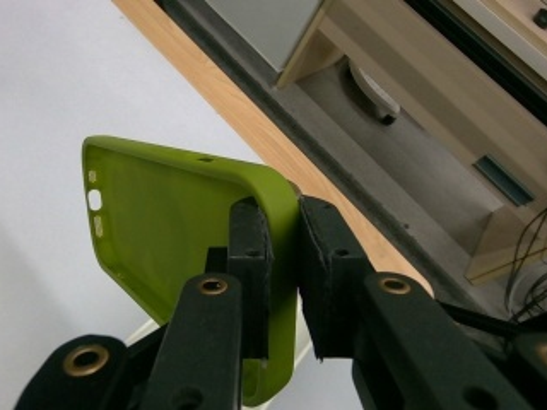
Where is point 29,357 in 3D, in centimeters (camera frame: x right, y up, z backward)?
(-18.6, -11.7, -26.9)

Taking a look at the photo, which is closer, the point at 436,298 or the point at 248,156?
the point at 248,156

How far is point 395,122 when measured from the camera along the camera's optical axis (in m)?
2.034

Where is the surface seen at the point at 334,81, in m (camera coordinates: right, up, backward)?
(0.315, 0.654, -1.983)

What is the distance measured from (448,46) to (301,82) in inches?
28.78

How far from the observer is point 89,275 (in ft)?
1.054

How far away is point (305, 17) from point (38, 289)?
142.7cm

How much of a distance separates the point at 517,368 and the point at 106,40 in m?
0.567

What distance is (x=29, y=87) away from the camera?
1.297 ft

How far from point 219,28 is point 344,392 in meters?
1.652

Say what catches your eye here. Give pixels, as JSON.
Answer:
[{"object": "case", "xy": [168, 231]}]

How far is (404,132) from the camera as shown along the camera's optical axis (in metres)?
2.019

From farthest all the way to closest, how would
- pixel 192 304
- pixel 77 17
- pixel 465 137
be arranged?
pixel 465 137 > pixel 77 17 > pixel 192 304

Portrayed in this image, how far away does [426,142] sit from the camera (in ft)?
6.770

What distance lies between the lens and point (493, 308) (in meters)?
1.537

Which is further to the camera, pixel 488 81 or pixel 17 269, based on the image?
pixel 488 81

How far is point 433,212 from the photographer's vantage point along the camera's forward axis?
173.9cm

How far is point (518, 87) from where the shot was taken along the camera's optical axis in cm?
90.4
